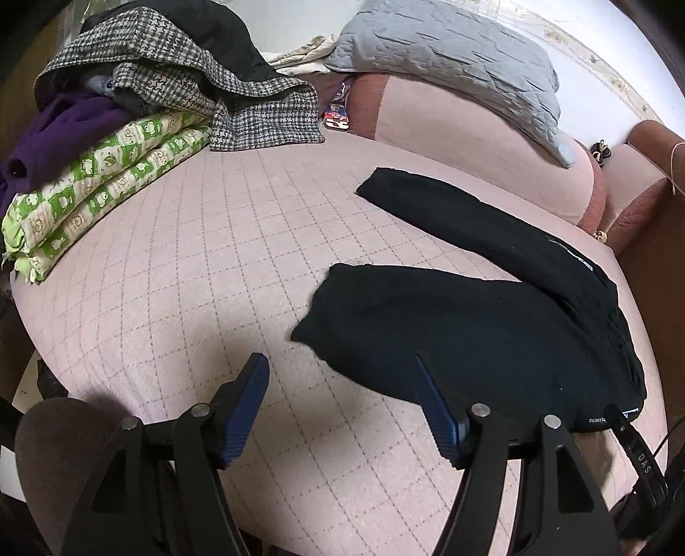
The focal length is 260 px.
[INFO] the pink quilted sofa seat at (193, 256)/point (187, 402) closer to camera: Point (187, 402)
[INFO] point (213, 164) depth from viewpoint: 40 centimetres
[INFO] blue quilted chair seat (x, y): Not in the image
[INFO] the pink backrest at (471, 141) camera distance: 52 centimetres
[INFO] distance point (468, 387) to point (341, 84): 71 centimetres
